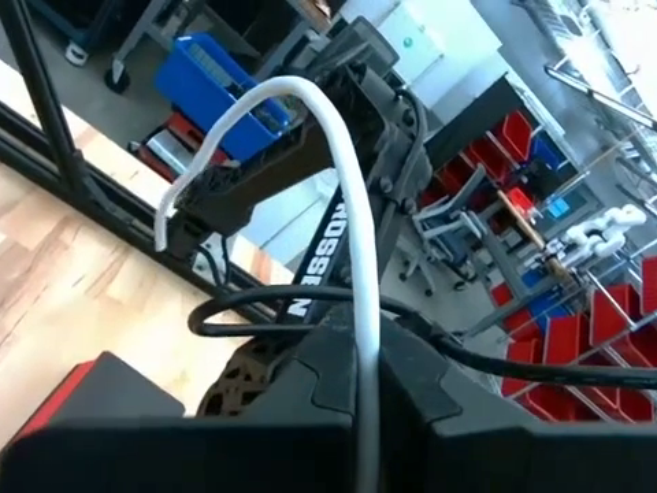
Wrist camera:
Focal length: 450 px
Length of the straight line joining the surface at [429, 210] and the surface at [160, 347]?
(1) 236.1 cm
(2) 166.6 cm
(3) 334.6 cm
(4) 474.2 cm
3

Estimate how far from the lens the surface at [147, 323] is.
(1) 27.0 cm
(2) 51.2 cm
2

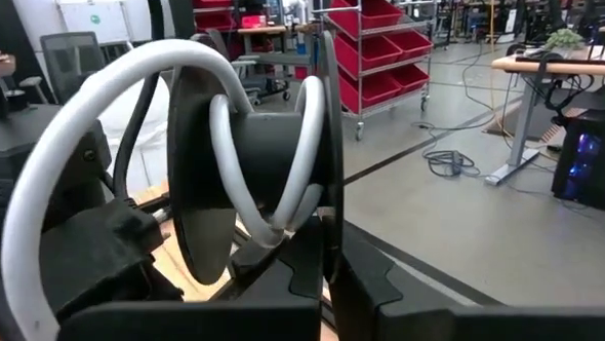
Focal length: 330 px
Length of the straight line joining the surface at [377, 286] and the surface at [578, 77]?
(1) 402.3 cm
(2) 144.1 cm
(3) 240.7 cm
3

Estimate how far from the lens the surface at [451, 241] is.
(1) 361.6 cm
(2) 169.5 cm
2

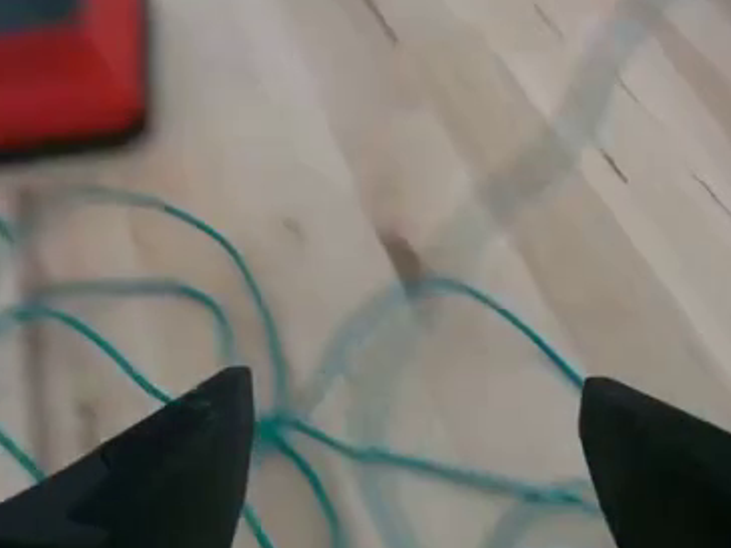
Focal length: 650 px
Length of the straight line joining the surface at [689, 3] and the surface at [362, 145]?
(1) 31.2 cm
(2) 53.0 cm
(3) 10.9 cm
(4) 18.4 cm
4

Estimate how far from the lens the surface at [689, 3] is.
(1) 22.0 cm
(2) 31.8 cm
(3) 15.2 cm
2

